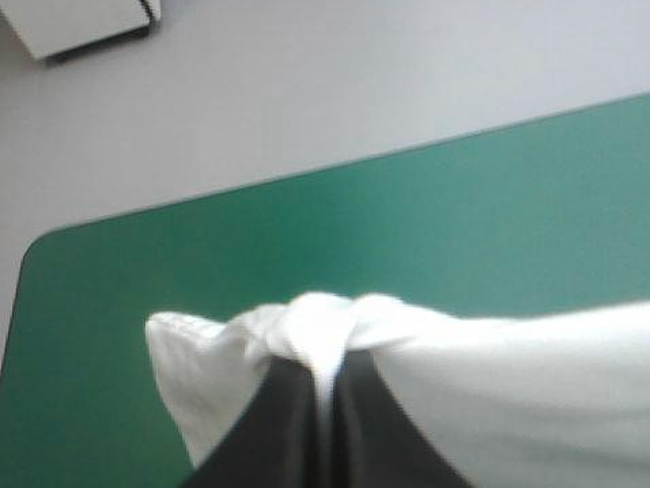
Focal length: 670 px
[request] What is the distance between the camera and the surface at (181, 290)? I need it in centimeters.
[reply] 60.4 cm
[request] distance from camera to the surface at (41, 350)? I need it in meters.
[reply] 0.600 m
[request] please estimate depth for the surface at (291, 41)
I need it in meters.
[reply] 2.119 m
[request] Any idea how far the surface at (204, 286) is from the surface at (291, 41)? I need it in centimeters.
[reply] 166.4 cm
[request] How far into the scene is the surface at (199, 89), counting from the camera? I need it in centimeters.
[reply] 208.6 cm
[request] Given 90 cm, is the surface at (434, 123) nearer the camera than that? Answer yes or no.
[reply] No
